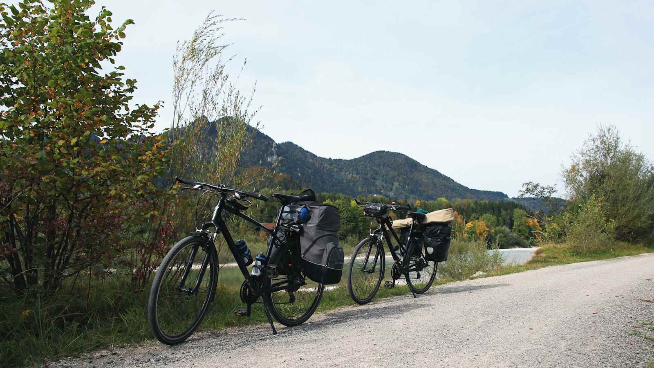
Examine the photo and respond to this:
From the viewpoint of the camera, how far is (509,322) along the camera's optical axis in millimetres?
4559

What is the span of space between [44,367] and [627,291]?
7.65 meters

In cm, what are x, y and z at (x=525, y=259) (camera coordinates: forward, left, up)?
(2925, -1358, -520)

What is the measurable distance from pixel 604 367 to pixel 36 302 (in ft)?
15.4

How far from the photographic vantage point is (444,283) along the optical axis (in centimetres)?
853

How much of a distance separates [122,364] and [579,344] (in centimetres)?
373

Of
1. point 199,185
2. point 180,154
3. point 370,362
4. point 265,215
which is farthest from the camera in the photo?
point 265,215

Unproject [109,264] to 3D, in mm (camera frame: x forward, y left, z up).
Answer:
(4371, 2230, -823)

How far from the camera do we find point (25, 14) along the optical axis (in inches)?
163

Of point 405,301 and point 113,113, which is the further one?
point 405,301

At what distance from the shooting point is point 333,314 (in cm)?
533

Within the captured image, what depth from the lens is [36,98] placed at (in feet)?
13.4

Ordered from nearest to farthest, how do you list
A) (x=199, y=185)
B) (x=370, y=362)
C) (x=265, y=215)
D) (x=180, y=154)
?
(x=370, y=362) < (x=199, y=185) < (x=180, y=154) < (x=265, y=215)

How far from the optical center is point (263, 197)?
4.15 m

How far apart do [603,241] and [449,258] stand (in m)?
10.2

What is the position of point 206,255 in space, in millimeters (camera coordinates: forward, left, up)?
(3959, 1117, -666)

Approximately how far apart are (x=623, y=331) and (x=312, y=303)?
125 inches

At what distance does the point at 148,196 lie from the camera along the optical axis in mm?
4656

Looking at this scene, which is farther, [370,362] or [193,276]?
[193,276]

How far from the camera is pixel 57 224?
13.3 ft

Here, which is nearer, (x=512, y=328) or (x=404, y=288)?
(x=512, y=328)

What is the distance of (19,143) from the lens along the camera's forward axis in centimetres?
378

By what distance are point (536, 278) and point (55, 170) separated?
858cm
